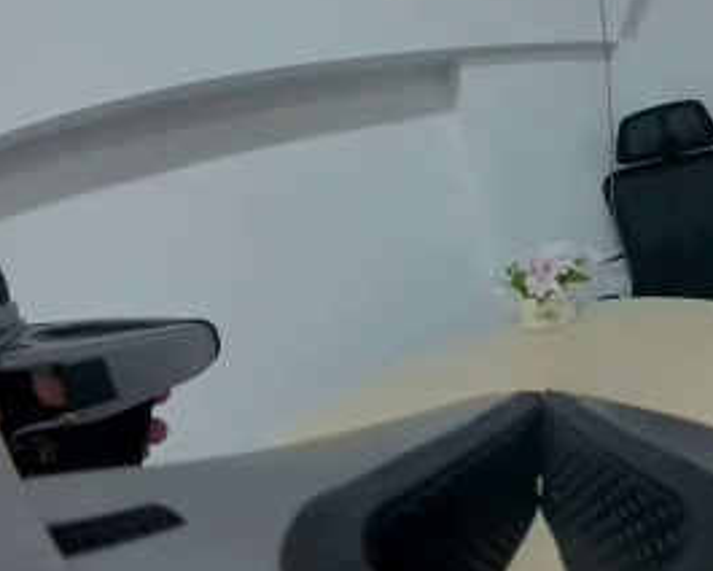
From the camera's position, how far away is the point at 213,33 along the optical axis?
2.994 ft

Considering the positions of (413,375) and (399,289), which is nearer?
(413,375)

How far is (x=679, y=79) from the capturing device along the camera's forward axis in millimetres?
932

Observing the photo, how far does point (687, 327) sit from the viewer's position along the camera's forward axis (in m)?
0.56

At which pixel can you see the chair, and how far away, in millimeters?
(690, 208), 964 millimeters

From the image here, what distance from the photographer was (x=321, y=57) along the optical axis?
957 mm

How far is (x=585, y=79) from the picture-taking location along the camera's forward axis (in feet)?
3.62

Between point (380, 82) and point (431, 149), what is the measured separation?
0.836 feet

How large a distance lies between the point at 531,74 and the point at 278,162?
0.81m

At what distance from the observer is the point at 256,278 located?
1.16 meters

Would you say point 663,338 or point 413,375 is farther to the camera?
point 413,375

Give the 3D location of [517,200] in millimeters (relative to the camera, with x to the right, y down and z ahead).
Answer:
(483, -254, 1165)

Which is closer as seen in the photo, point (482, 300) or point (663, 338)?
point (663, 338)

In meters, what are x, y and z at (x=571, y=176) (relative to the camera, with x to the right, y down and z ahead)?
(0.690, -0.350, 1.172)

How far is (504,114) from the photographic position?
3.615 feet

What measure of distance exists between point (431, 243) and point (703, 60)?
108.8 cm

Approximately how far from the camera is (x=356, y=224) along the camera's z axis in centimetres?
118.3

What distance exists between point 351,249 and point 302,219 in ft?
0.51
